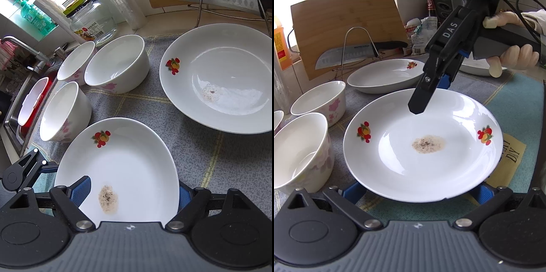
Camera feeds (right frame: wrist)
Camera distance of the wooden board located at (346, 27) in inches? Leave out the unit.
13
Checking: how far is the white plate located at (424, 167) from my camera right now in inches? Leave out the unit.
6
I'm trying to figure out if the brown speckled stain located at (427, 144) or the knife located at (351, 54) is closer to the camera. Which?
brown speckled stain
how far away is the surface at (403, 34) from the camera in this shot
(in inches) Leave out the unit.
18
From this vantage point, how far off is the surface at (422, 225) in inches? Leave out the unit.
2
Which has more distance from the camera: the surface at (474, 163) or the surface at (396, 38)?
surface at (396, 38)
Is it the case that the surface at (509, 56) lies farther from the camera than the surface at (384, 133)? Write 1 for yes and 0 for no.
0
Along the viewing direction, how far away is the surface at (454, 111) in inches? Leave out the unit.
8
